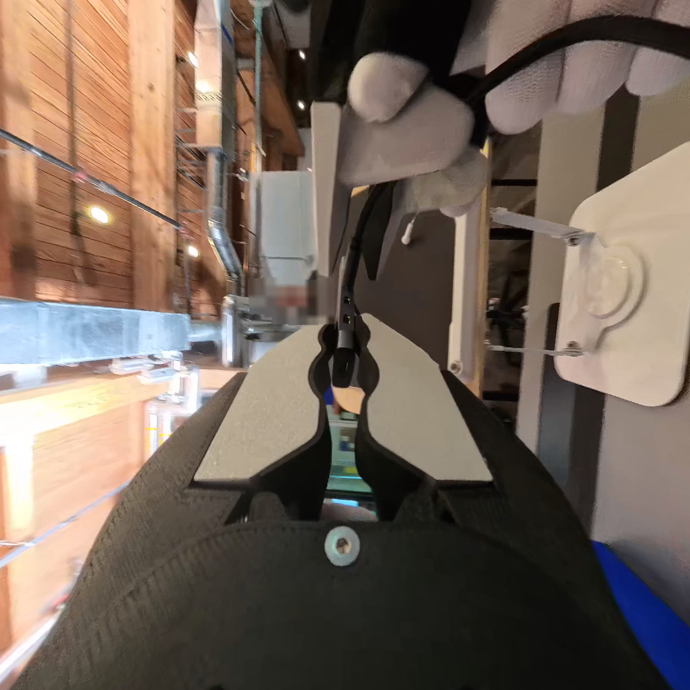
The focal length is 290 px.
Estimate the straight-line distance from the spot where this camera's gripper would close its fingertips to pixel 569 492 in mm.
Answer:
420

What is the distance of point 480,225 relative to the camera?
28.5cm

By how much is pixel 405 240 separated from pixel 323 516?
0.302m

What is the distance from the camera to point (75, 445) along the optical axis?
8.073 ft

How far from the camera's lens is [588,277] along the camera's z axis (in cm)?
33.8

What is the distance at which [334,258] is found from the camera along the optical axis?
0.134 meters

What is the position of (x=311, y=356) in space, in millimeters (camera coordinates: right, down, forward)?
(-11, 4, 100)

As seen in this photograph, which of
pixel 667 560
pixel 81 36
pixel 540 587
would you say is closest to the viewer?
pixel 540 587

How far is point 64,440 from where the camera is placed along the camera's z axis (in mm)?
2368

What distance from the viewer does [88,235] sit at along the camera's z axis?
2.470 metres

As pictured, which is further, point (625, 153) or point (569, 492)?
point (569, 492)

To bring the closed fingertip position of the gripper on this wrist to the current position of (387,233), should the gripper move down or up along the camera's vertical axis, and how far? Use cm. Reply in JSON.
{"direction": "up", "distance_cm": 5.3}

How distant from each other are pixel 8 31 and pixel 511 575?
9.893 ft

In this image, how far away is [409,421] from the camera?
7.6cm

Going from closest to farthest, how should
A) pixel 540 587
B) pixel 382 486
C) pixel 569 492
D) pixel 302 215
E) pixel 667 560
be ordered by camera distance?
pixel 540 587, pixel 382 486, pixel 667 560, pixel 569 492, pixel 302 215

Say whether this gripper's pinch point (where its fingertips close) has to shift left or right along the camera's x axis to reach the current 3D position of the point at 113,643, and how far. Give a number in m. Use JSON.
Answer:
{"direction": "left", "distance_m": 0.032}

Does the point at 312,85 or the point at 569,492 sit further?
the point at 569,492

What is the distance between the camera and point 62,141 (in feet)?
7.340

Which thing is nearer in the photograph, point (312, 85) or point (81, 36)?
point (312, 85)

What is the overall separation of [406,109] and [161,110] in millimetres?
3892

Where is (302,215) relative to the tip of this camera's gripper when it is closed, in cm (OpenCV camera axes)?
(-67.5, -204.8, 444.5)

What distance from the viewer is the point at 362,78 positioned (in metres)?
0.095

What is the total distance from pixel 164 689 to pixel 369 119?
0.474ft

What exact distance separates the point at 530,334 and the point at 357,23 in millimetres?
498

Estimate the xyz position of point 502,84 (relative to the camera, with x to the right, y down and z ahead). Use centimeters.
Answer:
(5.8, -9.7, 10.8)

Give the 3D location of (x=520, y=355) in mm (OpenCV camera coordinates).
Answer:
(1183, 69, 1951)

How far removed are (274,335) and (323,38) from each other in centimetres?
463.0
